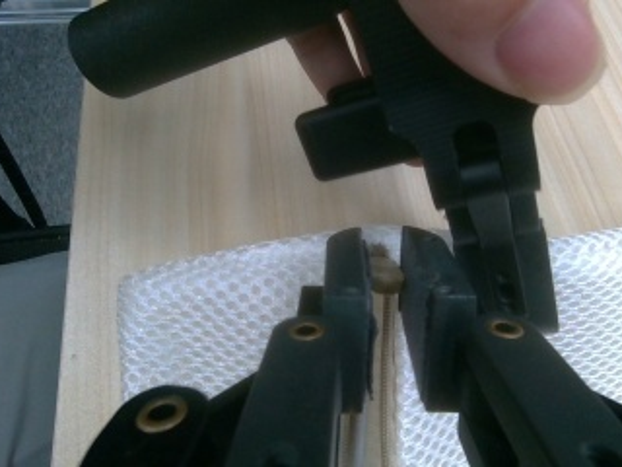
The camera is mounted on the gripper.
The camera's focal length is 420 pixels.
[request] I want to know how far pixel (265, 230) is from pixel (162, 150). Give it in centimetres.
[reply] 5.9 cm.
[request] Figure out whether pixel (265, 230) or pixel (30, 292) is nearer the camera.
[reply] Pixel (265, 230).
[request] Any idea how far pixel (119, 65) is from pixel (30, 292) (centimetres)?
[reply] 15.6 cm.
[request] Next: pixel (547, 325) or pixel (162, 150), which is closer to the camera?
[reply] Pixel (547, 325).
